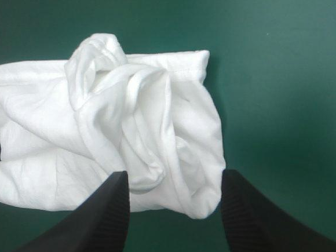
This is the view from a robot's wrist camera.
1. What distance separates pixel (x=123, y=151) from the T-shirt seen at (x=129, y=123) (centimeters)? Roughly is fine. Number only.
2
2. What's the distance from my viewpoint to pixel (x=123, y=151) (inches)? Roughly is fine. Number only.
7
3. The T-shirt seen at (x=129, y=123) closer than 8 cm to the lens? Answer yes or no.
no
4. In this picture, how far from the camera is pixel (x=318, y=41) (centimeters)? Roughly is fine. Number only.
17
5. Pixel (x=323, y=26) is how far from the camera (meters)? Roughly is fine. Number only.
0.16
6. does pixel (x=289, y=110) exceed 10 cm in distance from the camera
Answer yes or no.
yes
